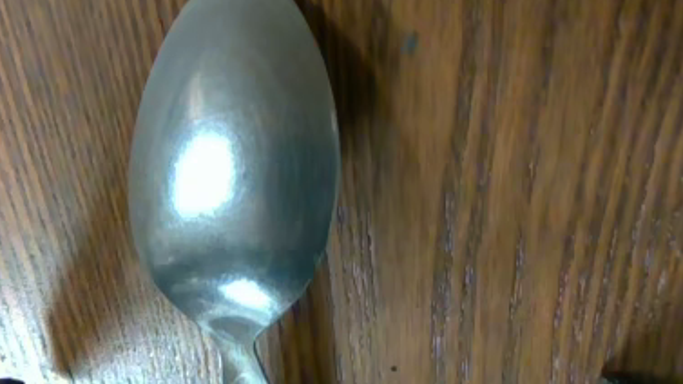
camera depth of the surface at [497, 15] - 3 inches.
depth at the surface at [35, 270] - 4 inches.
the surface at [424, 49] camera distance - 3 inches.
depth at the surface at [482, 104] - 3 inches.
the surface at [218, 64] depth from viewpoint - 3 inches.
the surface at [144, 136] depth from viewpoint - 3 inches.
